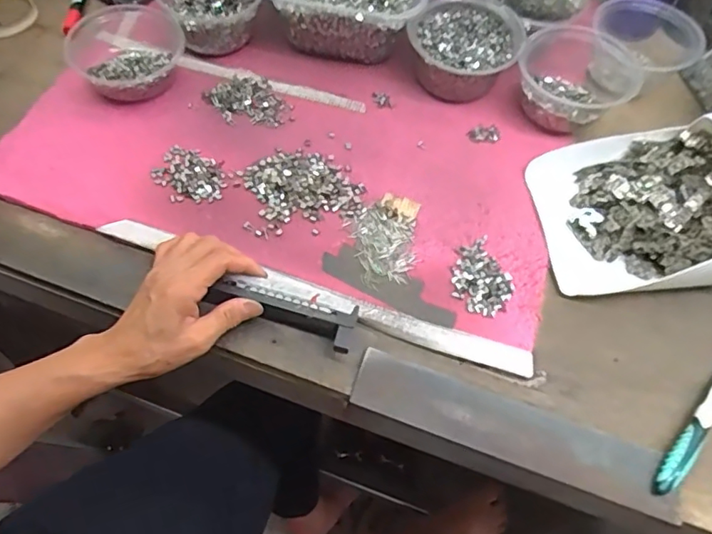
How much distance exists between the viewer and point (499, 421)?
43.7 cm

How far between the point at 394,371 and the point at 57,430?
90.7 centimetres

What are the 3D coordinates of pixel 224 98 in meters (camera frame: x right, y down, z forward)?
(-0.135, -0.173, 0.570)

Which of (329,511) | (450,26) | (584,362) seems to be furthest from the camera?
(329,511)

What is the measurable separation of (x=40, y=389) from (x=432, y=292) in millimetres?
313

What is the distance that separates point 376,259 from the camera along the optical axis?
1.624 feet

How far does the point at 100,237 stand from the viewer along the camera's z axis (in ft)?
1.582

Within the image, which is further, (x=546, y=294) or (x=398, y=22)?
(x=398, y=22)

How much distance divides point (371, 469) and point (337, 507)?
0.091m

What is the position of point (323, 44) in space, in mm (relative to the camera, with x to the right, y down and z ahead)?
(-36, -236, 601)

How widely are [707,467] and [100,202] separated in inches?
21.46

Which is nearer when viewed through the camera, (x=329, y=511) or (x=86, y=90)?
(x=86, y=90)

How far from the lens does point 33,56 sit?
59.3 cm

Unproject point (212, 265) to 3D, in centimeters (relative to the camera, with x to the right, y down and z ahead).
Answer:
(-11.1, -0.1, 42.3)

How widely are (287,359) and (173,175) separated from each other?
8.18 inches

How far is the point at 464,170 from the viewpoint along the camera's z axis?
1.832 feet

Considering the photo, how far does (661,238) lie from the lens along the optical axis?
507 mm

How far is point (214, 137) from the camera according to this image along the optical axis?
54.5 cm

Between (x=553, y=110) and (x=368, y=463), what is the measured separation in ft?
2.335

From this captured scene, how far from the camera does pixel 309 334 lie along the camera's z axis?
1.512 feet

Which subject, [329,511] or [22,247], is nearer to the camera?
[22,247]

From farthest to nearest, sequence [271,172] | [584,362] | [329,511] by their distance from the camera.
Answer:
[329,511], [271,172], [584,362]

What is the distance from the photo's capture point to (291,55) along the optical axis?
62.2 cm
